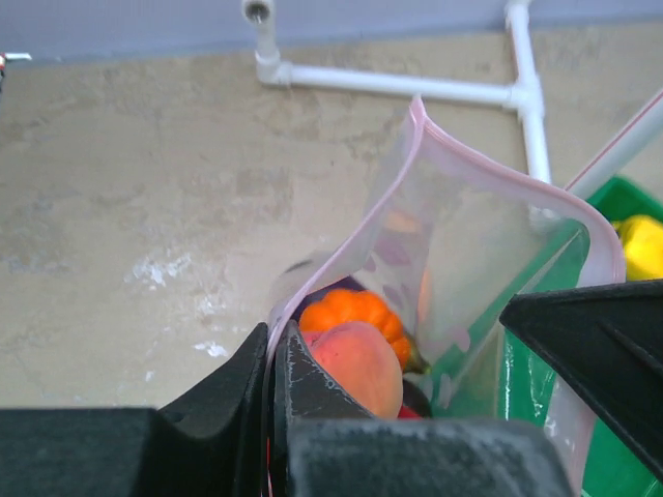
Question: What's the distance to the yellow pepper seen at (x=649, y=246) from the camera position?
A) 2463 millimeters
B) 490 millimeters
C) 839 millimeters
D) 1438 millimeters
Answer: B

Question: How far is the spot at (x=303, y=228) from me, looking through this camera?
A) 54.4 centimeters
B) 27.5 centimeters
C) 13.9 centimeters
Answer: A

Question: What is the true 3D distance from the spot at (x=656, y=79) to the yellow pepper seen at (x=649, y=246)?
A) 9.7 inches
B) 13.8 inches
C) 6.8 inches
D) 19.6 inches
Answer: B

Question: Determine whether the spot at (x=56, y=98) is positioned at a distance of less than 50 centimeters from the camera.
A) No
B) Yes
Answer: A

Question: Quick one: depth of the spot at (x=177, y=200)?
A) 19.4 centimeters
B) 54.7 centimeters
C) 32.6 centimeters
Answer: B

